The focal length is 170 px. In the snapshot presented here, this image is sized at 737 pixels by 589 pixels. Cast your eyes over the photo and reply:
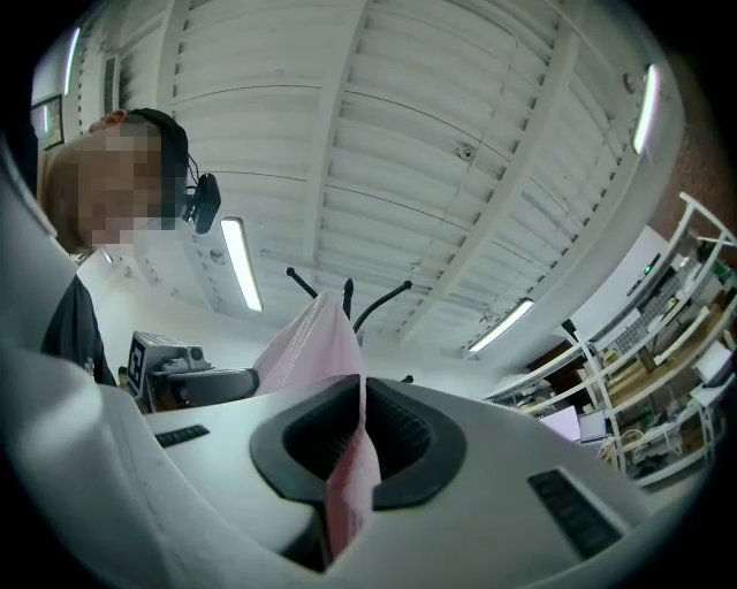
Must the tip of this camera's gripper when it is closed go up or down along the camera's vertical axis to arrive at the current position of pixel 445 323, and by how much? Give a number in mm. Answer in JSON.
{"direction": "down", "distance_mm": 430}

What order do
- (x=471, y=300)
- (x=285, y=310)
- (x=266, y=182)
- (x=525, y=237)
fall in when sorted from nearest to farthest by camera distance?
(x=266, y=182) < (x=525, y=237) < (x=471, y=300) < (x=285, y=310)

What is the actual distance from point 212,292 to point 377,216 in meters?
2.771

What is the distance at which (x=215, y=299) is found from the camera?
237.2 centimetres

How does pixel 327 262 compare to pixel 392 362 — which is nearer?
pixel 327 262

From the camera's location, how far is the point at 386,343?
2.640 m

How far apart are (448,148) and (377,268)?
130.4cm

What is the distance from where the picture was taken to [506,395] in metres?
2.153

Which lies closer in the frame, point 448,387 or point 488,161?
point 488,161

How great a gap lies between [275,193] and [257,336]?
80.15 inches

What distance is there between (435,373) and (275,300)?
8.863ft

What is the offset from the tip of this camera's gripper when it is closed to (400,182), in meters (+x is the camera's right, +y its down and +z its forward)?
(0.277, -0.950, 1.156)

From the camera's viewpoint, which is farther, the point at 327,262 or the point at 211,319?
the point at 211,319

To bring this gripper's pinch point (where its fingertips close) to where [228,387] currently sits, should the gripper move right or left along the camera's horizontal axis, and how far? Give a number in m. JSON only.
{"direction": "left", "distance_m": 0.125}

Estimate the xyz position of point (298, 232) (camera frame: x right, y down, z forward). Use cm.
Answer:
(-67.7, -59.5, 161.9)

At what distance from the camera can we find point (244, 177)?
4.001 feet

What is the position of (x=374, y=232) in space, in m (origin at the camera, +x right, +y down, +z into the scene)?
(0.075, -0.566, 1.597)

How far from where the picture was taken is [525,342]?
245.5 cm

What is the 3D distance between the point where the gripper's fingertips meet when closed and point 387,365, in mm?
2495

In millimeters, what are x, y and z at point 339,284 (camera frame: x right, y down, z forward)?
(-337, -96, 2093)

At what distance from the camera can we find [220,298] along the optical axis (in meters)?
2.426

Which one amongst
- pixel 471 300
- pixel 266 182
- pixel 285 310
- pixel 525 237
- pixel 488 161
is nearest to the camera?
pixel 488 161

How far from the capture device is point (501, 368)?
2923 mm

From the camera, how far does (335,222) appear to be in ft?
5.059

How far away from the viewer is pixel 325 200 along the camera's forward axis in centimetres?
139.8

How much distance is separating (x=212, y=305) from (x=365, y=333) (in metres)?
2.580

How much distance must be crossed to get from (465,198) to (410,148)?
24.92 inches
